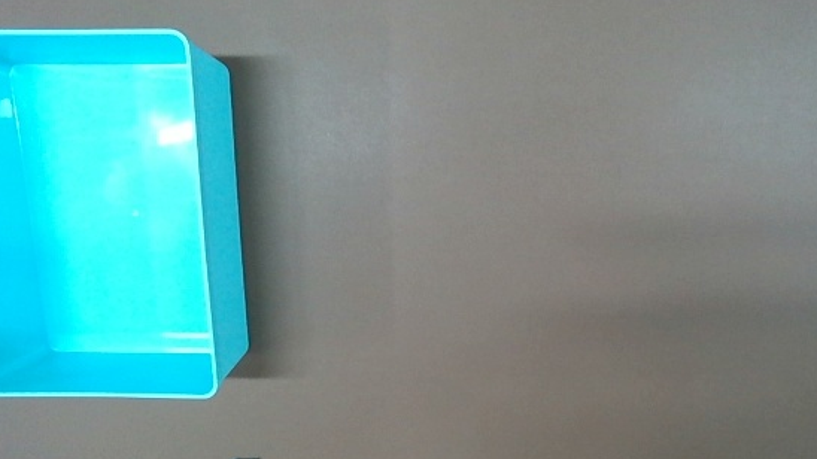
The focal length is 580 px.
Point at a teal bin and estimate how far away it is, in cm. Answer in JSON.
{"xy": [117, 283], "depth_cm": 62.2}
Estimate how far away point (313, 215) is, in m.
0.604
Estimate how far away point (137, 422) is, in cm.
65.2
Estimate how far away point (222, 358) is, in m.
0.563
